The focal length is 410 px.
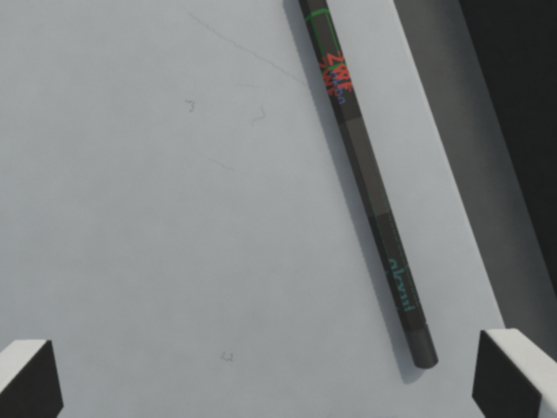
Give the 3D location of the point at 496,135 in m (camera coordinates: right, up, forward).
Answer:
(0.376, 0.127, 0.717)

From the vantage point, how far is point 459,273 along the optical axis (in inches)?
5.43

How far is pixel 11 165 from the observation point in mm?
138

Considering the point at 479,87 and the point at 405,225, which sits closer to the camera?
the point at 405,225

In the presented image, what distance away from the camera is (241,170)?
136 millimetres

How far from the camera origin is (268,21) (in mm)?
131

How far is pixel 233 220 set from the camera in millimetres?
138

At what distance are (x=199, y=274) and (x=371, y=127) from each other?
0.246ft

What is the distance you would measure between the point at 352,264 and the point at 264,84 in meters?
0.07

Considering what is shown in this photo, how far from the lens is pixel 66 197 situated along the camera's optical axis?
0.456ft

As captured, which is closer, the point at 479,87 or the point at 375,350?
the point at 375,350

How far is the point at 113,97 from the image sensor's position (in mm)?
135

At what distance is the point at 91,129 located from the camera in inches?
5.37

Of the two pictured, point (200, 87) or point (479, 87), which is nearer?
point (200, 87)

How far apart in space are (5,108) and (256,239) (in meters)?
0.09

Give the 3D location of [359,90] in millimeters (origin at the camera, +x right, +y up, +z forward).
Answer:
(26, 38, 133)

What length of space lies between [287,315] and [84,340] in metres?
0.07
